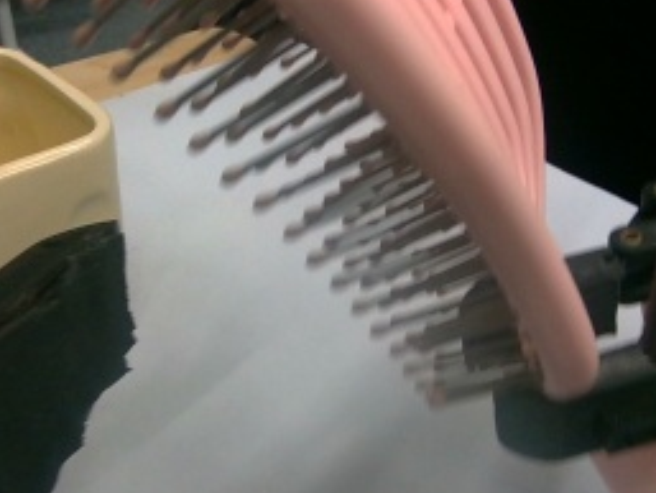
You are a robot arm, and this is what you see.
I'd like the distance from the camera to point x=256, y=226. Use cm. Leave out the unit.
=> 33.0
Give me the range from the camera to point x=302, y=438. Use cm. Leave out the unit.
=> 23.7
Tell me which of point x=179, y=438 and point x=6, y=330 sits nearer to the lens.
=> point x=6, y=330
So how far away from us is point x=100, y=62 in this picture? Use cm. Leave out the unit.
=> 47.7
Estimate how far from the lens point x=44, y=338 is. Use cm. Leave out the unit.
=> 7.1
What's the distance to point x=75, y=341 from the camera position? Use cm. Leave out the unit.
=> 7.7
